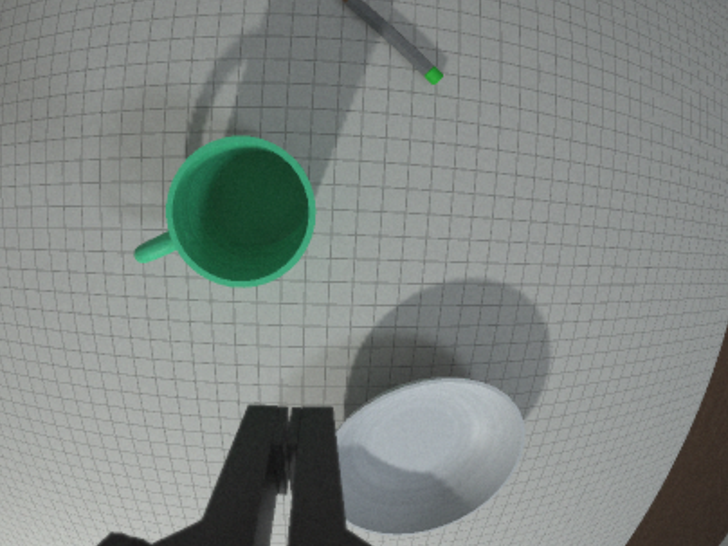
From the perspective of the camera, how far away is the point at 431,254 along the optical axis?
277 mm

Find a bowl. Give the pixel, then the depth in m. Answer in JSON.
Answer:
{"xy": [427, 455], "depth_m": 0.319}

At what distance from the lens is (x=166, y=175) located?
23.6 centimetres

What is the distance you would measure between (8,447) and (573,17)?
0.655 metres

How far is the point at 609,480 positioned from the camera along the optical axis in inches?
15.31

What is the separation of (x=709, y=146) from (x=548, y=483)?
15.44 inches

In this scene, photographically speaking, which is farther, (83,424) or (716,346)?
(716,346)

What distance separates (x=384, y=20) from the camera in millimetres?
222

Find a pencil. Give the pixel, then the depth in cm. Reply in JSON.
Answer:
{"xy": [390, 35], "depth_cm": 22.4}

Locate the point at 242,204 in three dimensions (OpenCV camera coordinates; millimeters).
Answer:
(-77, -43, 245)

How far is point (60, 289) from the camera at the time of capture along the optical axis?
0.242 m

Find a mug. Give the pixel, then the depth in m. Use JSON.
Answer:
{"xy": [236, 213], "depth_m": 0.246}

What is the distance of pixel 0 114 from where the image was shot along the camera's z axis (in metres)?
0.199

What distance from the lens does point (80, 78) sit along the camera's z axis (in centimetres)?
20.7

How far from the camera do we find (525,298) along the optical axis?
0.298m

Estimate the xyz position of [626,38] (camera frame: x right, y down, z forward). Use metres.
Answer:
(0.231, -0.197, 0.255)

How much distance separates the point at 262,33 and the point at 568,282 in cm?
29.4

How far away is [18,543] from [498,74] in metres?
0.746
